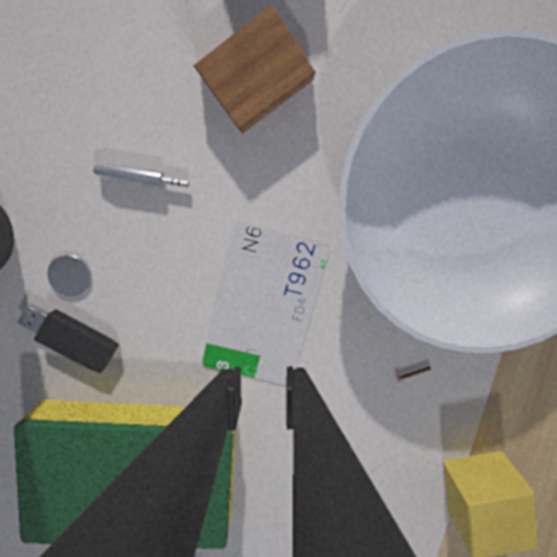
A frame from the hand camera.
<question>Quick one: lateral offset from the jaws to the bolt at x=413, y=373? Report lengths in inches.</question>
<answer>3.1 inches right or so.</answer>
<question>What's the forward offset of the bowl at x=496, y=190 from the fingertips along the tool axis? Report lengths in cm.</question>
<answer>Still 10.8 centimetres.</answer>
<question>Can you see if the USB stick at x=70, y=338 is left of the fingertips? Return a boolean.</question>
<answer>true</answer>
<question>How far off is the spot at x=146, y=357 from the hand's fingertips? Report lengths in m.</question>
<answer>It measures 0.137 metres.</answer>
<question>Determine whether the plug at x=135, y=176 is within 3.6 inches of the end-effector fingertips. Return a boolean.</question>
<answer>false</answer>
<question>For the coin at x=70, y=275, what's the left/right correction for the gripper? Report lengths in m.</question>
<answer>Estimate: 0.113 metres left.</answer>
